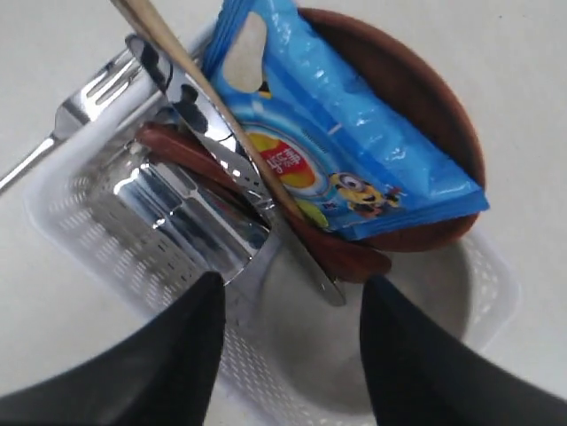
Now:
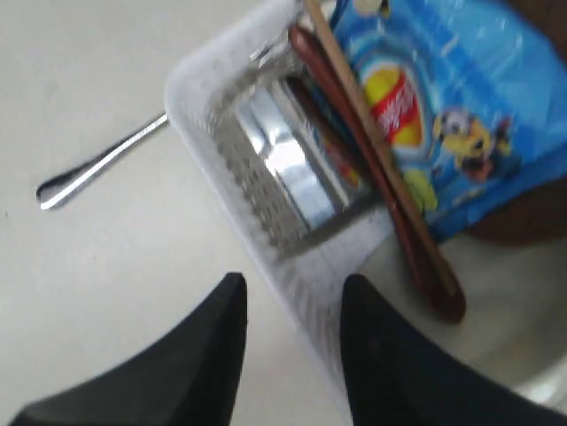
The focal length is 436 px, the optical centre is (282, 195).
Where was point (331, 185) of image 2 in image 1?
[230, 237]
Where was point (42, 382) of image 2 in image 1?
out of view
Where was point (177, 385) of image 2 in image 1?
on the gripper
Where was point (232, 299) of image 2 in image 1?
on the gripper
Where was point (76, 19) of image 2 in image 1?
out of view
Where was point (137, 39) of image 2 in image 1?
out of view
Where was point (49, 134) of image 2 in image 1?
out of view
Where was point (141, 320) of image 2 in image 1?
hidden
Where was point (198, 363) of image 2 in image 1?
on the gripper
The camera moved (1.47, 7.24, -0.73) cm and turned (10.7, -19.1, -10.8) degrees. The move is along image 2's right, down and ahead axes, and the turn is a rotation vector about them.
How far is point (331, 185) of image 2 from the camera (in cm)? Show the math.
Match in image 1: (230, 237)
Lens distortion: small
With the camera's turn undone = (230, 237) rotated by (-10.7, 19.1, 10.8) degrees = (362, 326)
Parallax in y = 326 − 185 = 141 px
Pixels from centre = 326 − 195 = 131 px
Depth = (focal length × move down − pixels from centre × move ahead) / parallax = (436 × 7.24 − 131 × (-0.73)) / 141 = (3156.64 − (-95.63)) / 141 = 3252.27 / 141 = 23.1 cm
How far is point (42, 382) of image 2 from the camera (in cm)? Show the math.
Match in image 1: out of view, so can't triangulate
Estimated depth ≈ 28.6 cm
